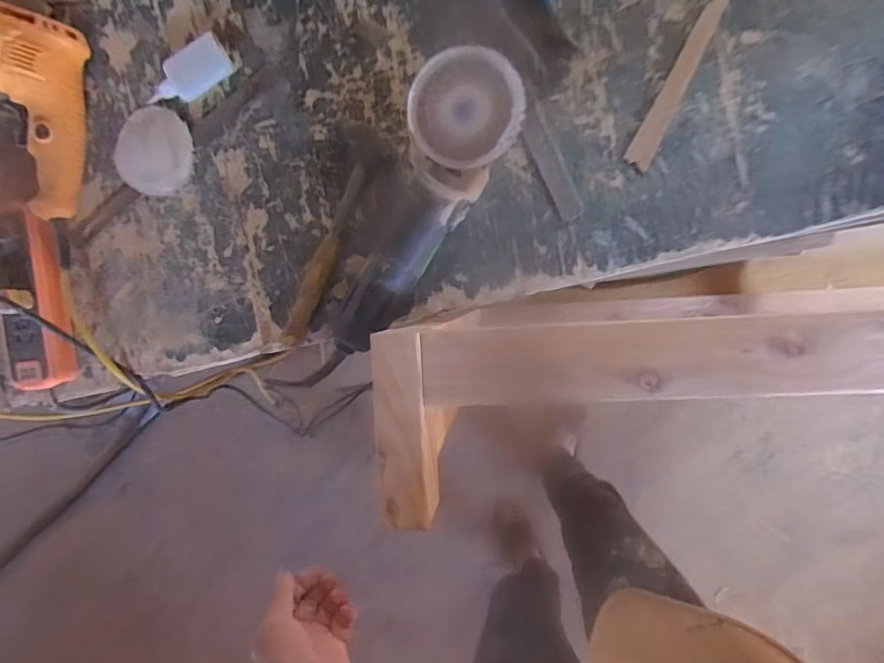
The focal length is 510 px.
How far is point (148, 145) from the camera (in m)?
0.558
